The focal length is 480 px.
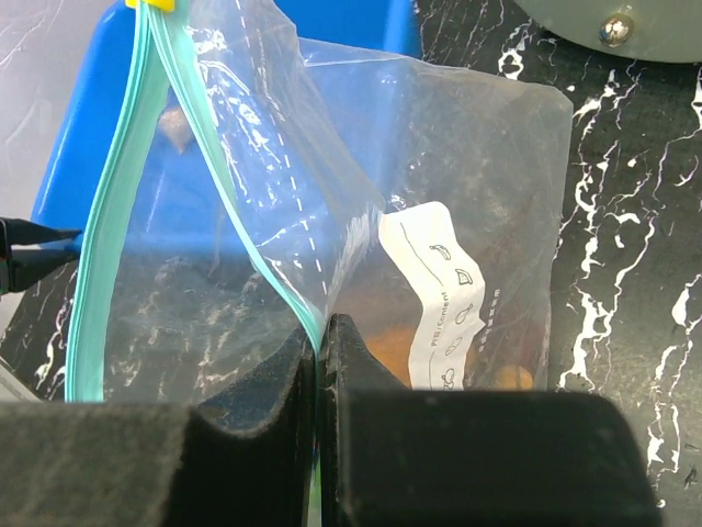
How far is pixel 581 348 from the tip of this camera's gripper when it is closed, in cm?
28.1

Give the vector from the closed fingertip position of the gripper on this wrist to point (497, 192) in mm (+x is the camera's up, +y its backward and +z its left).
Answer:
(74, -226, -124)

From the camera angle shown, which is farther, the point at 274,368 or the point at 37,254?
the point at 37,254

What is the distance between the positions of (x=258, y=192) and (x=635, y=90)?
0.399 metres

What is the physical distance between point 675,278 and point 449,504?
39.1 centimetres

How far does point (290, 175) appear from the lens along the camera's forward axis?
0.131 m

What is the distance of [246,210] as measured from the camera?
0.394ft

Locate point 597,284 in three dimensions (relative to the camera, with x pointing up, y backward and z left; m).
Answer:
(-0.017, -0.366, -0.190)

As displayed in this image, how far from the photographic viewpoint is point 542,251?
380 mm

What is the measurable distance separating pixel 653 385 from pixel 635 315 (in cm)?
5.1

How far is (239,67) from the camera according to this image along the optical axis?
0.128 metres

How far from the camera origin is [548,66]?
0.437 metres

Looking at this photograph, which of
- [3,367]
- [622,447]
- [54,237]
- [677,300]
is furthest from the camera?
[3,367]

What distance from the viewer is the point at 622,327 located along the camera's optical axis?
350 mm

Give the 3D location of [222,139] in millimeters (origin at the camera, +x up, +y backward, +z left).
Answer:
(31, -121, 33)

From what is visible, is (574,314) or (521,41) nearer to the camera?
(574,314)

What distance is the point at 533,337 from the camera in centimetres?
36.7

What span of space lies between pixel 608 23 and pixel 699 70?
0.090 metres

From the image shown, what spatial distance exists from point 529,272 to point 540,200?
0.061 metres

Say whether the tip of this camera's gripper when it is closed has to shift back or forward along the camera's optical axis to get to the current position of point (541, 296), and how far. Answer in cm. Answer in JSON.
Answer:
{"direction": "forward", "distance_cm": 22.4}

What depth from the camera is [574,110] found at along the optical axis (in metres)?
0.414

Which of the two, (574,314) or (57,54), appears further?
(57,54)

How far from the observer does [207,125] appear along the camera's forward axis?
11.9 centimetres

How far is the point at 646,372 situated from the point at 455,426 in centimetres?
37.0

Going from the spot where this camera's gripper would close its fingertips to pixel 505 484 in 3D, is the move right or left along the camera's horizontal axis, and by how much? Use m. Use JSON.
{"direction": "right", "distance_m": 0.019}

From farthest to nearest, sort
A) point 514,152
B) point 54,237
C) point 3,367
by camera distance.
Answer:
point 3,367 → point 54,237 → point 514,152

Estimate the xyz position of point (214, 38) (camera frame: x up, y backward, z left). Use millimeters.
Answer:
(59, -124, 36)
